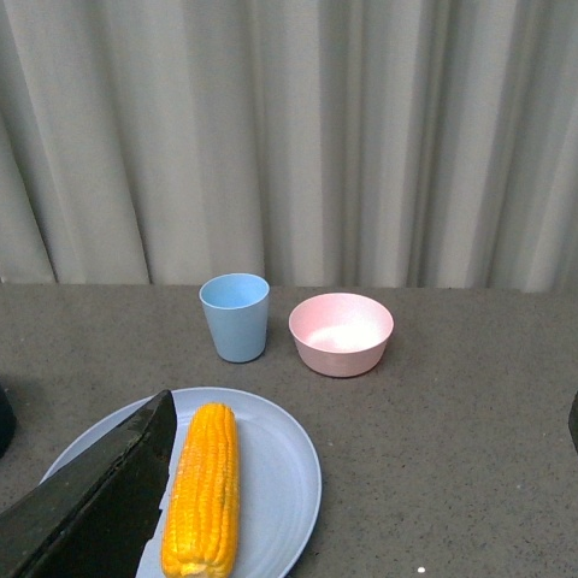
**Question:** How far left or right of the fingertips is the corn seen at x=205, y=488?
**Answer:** 3.8 inches left

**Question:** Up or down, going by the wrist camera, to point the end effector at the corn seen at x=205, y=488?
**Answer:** down

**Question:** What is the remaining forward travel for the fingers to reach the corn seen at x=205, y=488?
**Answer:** 6.2 inches

